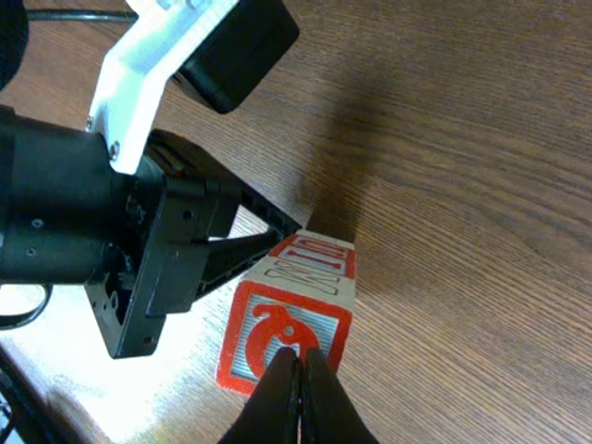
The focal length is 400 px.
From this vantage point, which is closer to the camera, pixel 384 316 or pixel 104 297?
pixel 104 297

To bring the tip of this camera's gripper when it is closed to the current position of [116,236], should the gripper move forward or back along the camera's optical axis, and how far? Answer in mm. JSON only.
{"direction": "forward", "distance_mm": 43}

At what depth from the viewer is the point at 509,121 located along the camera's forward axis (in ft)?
0.583

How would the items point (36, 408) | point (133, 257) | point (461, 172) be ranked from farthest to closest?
point (36, 408) → point (461, 172) → point (133, 257)

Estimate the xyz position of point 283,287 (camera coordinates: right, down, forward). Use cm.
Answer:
(-0.3, 1.7, 10.5)

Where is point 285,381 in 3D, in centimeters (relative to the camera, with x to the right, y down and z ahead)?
(-0.2, 3.0, 7.4)

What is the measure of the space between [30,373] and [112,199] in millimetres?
341

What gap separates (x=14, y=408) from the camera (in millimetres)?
356

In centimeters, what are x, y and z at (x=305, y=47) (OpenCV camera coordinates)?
(0.5, -10.1, 23.0)

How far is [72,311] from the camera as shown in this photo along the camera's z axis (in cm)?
34.2

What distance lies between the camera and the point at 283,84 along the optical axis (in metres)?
0.237

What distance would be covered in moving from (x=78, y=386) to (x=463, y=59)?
37.4 cm

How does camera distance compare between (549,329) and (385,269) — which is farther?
(385,269)

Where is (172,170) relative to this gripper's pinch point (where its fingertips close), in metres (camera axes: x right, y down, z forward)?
(-0.038, -0.050, 0.028)

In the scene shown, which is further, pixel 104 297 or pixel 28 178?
pixel 104 297

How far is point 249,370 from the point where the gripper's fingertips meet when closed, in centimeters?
1.6

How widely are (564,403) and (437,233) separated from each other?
88 millimetres

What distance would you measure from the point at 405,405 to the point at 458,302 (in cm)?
6.0

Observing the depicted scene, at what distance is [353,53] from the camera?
215 millimetres

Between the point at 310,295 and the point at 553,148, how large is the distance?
135 millimetres

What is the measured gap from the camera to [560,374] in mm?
168

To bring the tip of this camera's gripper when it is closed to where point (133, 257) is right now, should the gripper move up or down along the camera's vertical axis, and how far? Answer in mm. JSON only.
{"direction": "up", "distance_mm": 23}

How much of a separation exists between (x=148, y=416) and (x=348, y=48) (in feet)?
0.940

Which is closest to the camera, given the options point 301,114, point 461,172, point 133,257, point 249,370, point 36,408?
point 249,370

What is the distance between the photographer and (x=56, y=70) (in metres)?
0.356

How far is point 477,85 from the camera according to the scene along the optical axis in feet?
0.606

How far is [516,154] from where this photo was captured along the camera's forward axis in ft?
0.579
